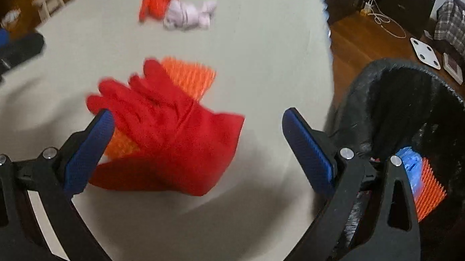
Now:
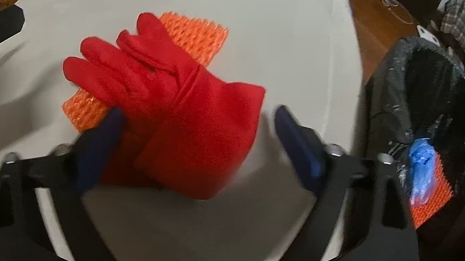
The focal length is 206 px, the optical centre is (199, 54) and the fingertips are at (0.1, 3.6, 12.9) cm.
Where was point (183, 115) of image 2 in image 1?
[181, 137]
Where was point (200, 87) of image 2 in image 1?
[194, 116]
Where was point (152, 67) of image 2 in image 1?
[157, 101]
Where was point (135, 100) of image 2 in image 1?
[145, 127]
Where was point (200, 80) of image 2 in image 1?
[194, 111]
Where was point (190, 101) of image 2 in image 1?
[187, 127]
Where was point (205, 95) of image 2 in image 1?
[198, 122]
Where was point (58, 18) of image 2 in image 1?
[71, 57]
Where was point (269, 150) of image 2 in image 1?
[248, 162]
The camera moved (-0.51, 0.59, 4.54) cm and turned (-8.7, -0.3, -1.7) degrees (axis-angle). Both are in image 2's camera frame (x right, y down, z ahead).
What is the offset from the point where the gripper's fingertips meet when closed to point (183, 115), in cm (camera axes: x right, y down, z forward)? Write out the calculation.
Match in image 1: (181, 137)
Lens distortion: too large to triangulate
Estimated depth ≈ 11.0 cm
Right of the camera = (x − centre x) × depth / focal length = (183 − 199) × 11.0 / 206 = -0.9 cm
Down from the camera = (y − centre y) × depth / focal length = (115 − 54) × 11.0 / 206 = 3.3 cm
Offset = (right, down, depth) − fingertips = (-0.9, 3.3, 11.0) − (0.1, 3.6, 12.9) = (-1.0, -0.3, -1.9) cm
Is that point where the fingertips would close? yes
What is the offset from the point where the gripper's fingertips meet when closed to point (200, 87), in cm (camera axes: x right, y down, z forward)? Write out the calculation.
Match in image 1: (194, 116)
Lens distortion: small
Corrected for the turn = (194, 116) rotated by (8.7, 0.3, 1.7) degrees = (194, 83)
Shift in x = 194 − 200 = -6 px, too small to triangulate
Estimated depth ≈ 12.6 cm
Right of the camera = (x − centre x) × depth / focal length = (200 − 199) × 12.6 / 206 = 0.1 cm
Down from the camera = (y − centre y) × depth / focal length = (87 − 54) × 12.6 / 206 = 2.0 cm
Offset = (right, down, depth) − fingertips = (0.1, 2.0, 12.6) − (0.1, 3.6, 12.9) = (0.0, -1.6, -0.3) cm
Is that point where the fingertips would close? maybe
